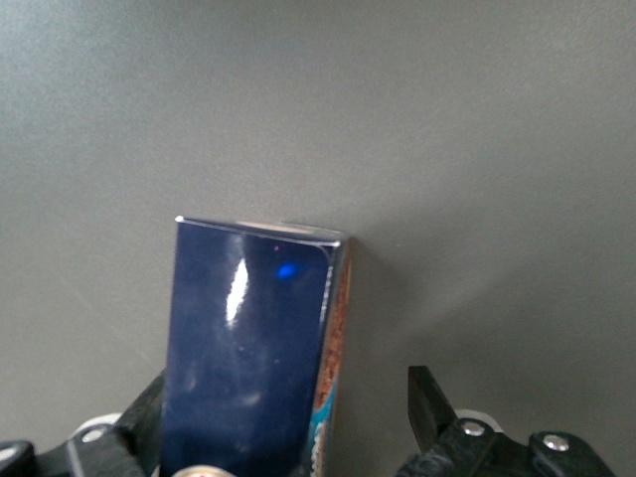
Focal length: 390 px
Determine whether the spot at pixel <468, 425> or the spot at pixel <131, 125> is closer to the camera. spot at pixel <468, 425>
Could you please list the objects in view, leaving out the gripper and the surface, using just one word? Box
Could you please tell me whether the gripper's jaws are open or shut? The gripper's jaws are open.
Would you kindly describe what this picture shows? A glossy dark blue box with a brown and light blue side sits against a plain grey surface, with the black jaws of a gripper at the bottom edge.
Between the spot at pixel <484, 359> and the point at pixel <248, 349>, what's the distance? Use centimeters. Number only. 15.2
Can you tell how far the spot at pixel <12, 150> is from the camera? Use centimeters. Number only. 23.1
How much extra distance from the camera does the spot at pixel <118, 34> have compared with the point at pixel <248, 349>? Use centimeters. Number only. 12.6
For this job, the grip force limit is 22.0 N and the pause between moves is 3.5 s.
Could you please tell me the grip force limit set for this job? 22.0 N
